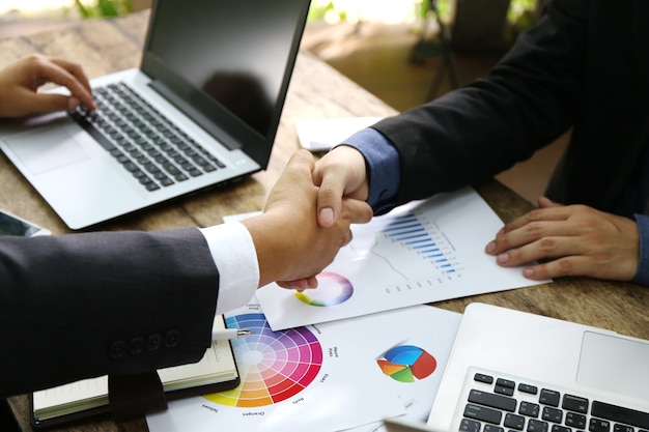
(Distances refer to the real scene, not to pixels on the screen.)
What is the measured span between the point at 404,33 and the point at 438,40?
0.18 m

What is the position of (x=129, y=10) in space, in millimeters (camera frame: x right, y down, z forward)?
(-740, -777, 2881)

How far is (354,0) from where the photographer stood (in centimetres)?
355

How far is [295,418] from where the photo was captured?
79 cm

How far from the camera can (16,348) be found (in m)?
0.75

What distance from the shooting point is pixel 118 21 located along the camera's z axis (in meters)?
1.66

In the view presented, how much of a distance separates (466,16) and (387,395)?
113 inches

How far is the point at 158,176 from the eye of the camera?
1.14 meters

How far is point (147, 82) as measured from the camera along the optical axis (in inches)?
54.6

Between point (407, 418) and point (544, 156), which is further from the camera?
point (544, 156)

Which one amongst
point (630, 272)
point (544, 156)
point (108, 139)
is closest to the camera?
point (630, 272)

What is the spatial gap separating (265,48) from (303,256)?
398 mm

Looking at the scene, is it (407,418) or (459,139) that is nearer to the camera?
(407,418)

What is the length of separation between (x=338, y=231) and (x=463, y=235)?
20 centimetres

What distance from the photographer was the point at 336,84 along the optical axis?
1.46 meters

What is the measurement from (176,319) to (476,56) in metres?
2.93

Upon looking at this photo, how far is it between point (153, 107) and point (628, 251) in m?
0.79

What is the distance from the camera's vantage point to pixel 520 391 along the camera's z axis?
31.6 inches

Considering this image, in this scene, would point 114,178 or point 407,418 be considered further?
point 114,178

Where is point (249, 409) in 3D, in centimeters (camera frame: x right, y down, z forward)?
(-8, 20, 80)

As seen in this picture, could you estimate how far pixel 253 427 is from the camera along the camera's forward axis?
776 mm

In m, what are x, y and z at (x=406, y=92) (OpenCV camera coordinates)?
(0.34, -0.51, 3.14)

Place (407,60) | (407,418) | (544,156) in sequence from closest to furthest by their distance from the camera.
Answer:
(407,418) → (544,156) → (407,60)
